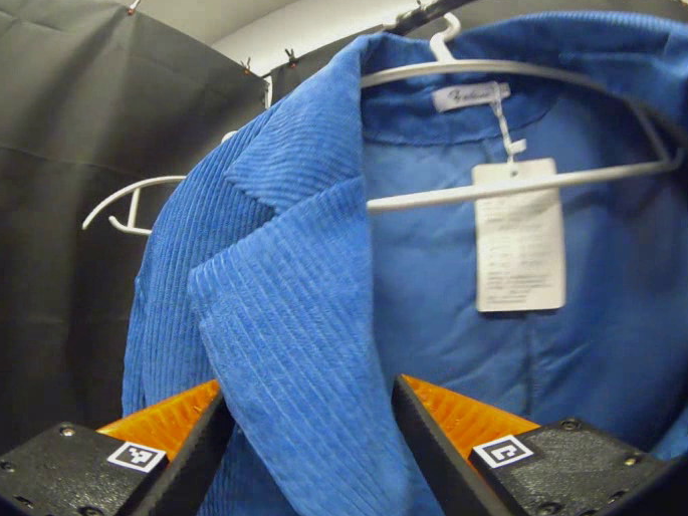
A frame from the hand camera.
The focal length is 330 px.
Find the distance between pixel column 258, row 8 and the camera. Measure in centimeters. Round it. Don't use digits. Answer: One hundred seventy-two centimetres.
Can you measure pixel column 100, row 81 to pixel column 258, row 8? Measure in centimeters. Round it. Don't use digits. Answer: Two hundred twelve centimetres.
Depth of pixel column 86, row 198 from the viewer? Measure in centimeters. Round it. Don't use digits. Answer: Fifty centimetres.
Depth estimate for pixel column 265, row 62, please. Measure in centimeters. Round it. Don't use digits. Answer: One hundred ten centimetres.
I want to know how far pixel column 100, row 81 is from the camera. Measure in centimeters. Round it. Don't use digits. Answer: Forty-nine centimetres.
